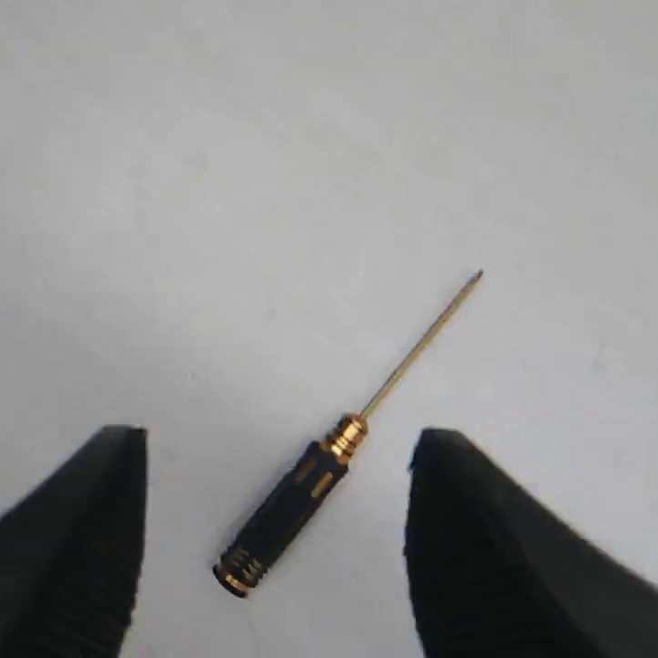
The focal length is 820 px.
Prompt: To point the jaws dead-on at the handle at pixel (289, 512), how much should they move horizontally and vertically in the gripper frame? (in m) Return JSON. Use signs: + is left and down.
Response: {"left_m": -0.007, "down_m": 0.132}

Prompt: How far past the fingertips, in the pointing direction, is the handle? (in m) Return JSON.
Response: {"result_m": 0.180}

